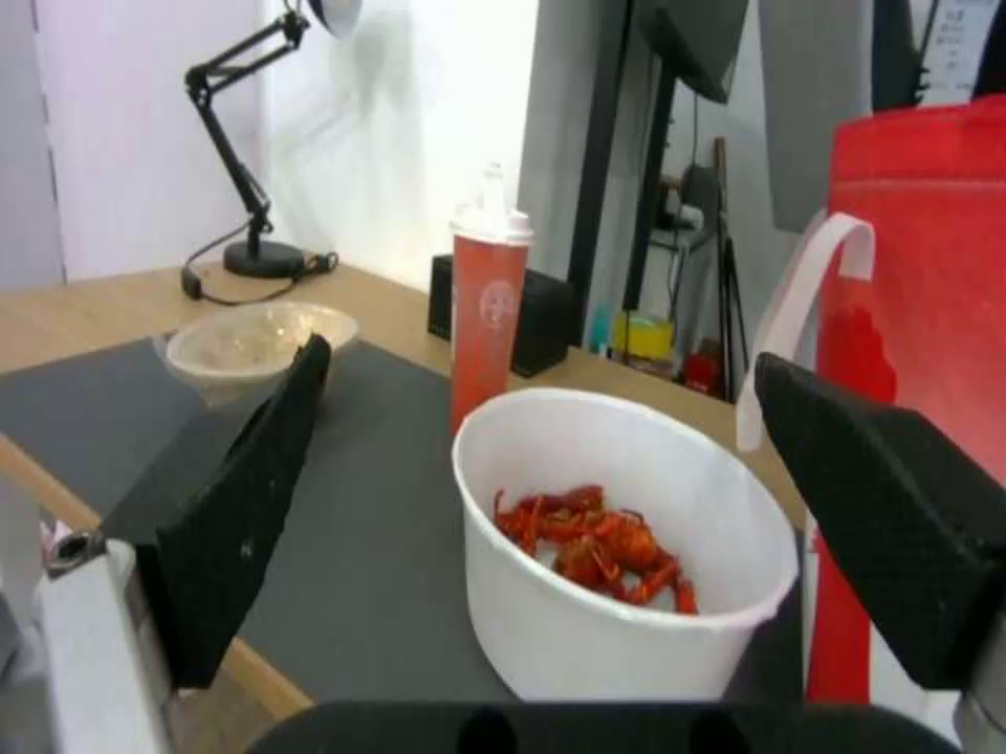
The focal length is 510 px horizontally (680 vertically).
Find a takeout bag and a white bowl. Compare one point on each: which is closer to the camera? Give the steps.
Takeout bag: at (913, 289), depth ≈ 22.4 cm
White bowl: at (232, 352), depth ≈ 54.7 cm
Compare the depths: 22.4 < 54.7
Answer: takeout bag
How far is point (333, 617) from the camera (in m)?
0.355
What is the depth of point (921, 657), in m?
0.077
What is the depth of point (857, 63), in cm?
122.7
